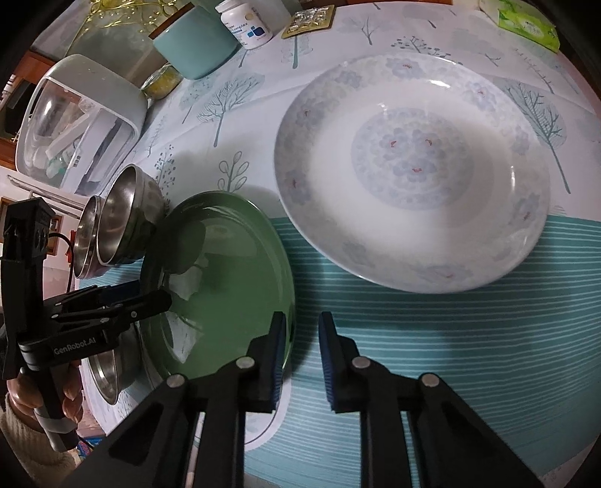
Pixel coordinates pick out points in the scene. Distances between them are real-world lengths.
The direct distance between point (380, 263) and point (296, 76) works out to 8.3 inches.
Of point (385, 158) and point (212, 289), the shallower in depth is point (385, 158).
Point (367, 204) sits 5.3 inches from the camera.
